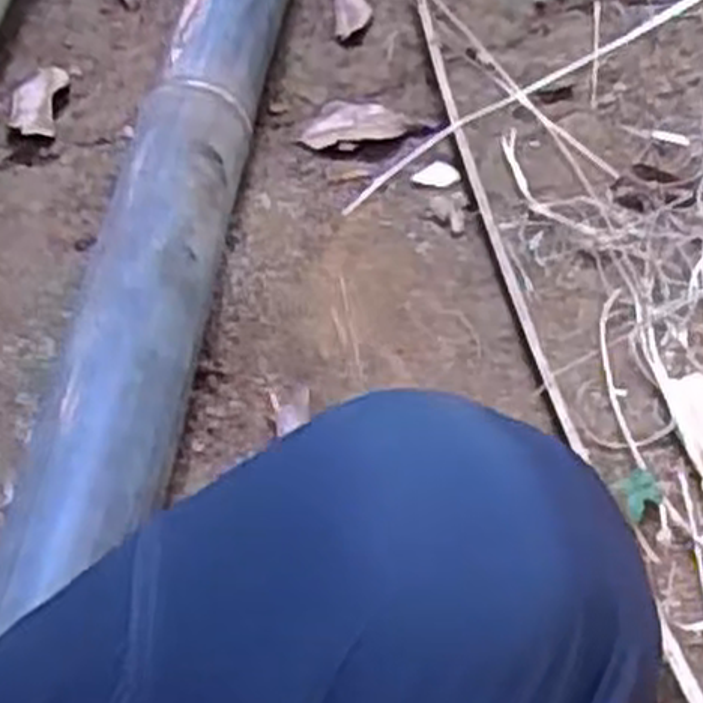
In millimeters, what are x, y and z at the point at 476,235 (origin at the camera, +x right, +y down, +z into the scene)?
(95, -88, 893)

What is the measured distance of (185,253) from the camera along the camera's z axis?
0.839 m

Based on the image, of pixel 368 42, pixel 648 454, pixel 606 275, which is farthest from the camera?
pixel 368 42

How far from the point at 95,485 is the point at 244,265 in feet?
0.821

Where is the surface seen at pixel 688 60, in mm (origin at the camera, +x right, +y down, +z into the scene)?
(284, -246, 971)

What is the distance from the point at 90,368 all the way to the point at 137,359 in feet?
0.093

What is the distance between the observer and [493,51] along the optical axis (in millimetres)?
1018

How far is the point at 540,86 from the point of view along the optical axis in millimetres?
985

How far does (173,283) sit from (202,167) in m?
0.101

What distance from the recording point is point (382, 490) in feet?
1.052

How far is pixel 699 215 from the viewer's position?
0.845m

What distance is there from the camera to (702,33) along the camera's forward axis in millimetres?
989

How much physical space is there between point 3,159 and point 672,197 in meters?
0.560

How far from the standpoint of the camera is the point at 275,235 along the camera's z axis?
93.1 centimetres

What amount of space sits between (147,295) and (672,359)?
353 millimetres

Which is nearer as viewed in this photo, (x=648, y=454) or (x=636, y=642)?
(x=636, y=642)

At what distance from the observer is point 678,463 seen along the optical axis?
0.752m

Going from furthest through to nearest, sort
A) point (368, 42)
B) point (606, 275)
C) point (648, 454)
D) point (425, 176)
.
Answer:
1. point (368, 42)
2. point (425, 176)
3. point (606, 275)
4. point (648, 454)

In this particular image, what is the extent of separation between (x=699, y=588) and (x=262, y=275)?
1.314 ft

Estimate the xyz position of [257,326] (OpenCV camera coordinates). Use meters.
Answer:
(-0.068, -0.019, 0.891)

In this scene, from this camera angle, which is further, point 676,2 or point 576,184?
point 676,2

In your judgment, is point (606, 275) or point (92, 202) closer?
point (606, 275)

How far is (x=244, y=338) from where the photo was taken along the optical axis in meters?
0.888
